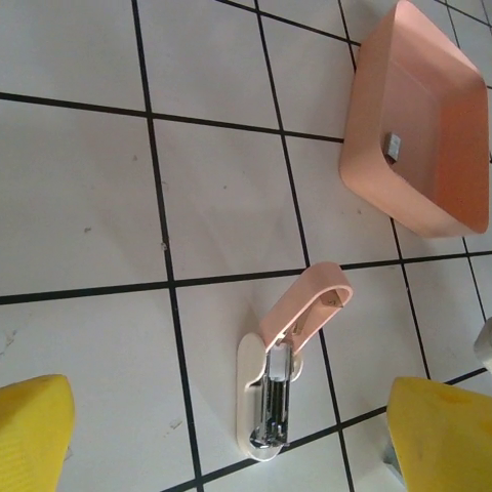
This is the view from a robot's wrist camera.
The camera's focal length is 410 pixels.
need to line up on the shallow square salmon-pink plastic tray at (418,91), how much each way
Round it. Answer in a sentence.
You'd go 19 cm to the right and 3 cm up.
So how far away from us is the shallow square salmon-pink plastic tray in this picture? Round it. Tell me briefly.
Roughly 39 cm from the viewpoint.
